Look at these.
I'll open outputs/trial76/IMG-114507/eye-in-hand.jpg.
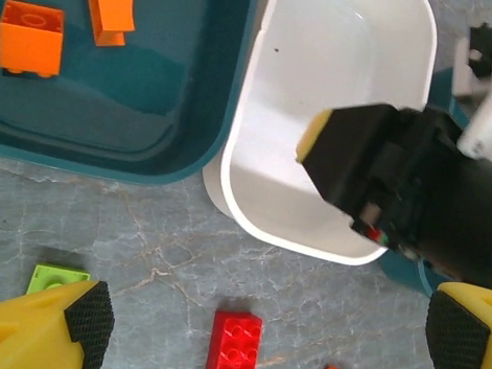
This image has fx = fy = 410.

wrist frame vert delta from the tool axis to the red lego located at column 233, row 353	Down: 0.189 metres
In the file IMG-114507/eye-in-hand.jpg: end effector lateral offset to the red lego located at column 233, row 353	Left: 0.025 metres
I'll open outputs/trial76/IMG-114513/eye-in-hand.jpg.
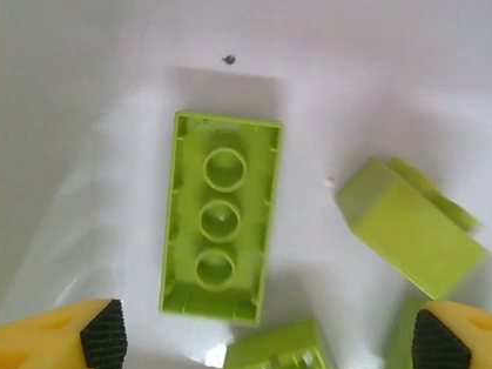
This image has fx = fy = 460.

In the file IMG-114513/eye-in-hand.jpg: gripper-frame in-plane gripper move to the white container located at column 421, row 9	Right: 0.046 metres and up: 0.050 metres
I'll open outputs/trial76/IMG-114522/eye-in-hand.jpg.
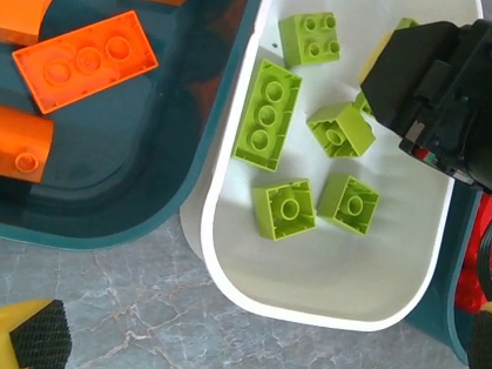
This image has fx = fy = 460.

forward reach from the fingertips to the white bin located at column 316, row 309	0.117 metres
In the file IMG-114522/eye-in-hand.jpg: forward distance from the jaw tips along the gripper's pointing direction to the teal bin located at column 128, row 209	0.120 metres
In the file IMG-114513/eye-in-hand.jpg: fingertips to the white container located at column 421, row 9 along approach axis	0.075 metres
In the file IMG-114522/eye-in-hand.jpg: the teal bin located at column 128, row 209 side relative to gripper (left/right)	Left
